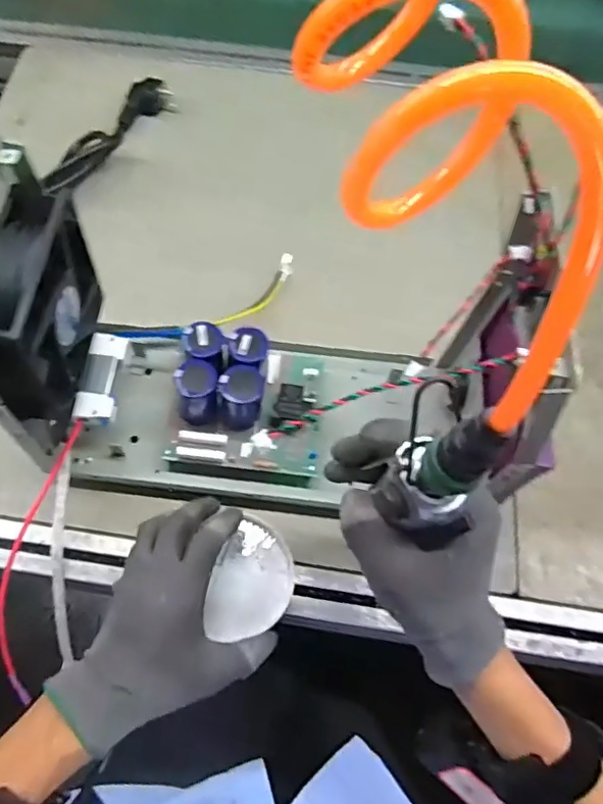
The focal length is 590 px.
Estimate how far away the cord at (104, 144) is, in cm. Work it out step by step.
Edges: (42, 188), (166, 84)
True size ≈ 18.2 cm
Size in the image = sqrt((166 - 42)^2 + (188 - 84)^2) = 162 px
Depth = focal length * true size / size in the image = 590 * 18.2 / 162 = 66.3 cm
